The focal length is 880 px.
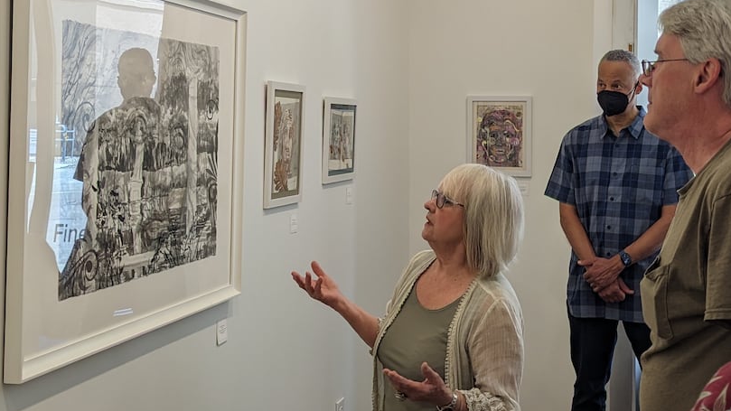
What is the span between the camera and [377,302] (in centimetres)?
429

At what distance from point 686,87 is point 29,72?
4.16 feet

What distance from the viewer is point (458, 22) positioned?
184 inches

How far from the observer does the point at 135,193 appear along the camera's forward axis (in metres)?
2.22

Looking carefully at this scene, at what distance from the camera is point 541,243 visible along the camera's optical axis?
15.2 ft

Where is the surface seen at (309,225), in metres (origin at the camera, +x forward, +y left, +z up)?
(3.41, 0.20, -0.07)

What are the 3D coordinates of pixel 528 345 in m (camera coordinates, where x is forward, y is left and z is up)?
(4.71, -0.87, -0.74)

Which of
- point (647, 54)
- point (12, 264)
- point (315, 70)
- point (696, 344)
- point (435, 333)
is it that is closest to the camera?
point (696, 344)

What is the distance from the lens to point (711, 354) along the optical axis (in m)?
1.41

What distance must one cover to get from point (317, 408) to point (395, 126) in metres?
1.58

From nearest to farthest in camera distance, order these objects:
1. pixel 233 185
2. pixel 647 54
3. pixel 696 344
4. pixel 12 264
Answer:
pixel 696 344 < pixel 12 264 < pixel 233 185 < pixel 647 54

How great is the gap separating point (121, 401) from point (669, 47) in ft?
5.09

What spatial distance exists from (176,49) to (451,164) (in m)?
2.60

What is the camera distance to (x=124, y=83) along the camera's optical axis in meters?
2.15

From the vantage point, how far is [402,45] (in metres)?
4.64

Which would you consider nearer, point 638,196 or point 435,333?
point 435,333

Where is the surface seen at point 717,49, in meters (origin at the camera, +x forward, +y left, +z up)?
(1.45, -0.61, 0.27)

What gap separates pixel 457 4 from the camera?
467 cm

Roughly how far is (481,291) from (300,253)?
123 centimetres

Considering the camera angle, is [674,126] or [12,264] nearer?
[674,126]

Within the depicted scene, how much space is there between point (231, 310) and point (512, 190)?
1.00m

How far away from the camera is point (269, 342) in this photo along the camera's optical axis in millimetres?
3096

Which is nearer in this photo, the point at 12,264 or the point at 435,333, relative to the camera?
the point at 12,264
